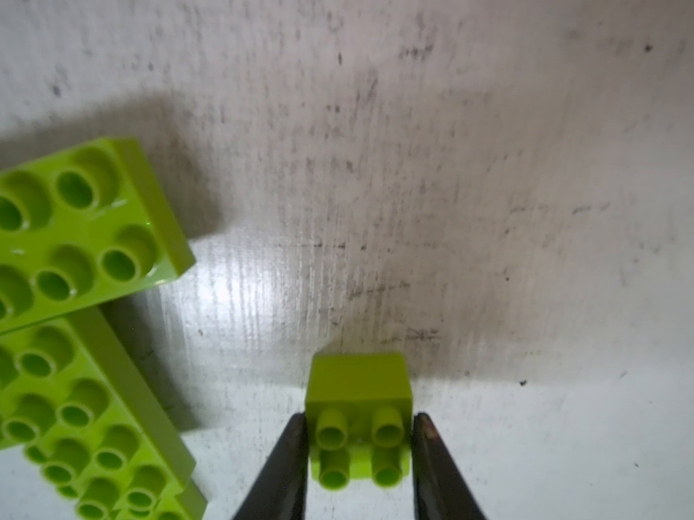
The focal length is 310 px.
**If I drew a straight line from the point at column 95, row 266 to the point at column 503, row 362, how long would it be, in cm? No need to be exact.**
13 cm.

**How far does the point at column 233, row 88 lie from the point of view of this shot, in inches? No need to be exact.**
3 in.

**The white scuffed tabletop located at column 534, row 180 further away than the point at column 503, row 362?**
No.

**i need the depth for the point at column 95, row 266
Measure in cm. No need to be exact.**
8 cm.

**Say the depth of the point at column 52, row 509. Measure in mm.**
131 mm.

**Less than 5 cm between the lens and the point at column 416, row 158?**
No.

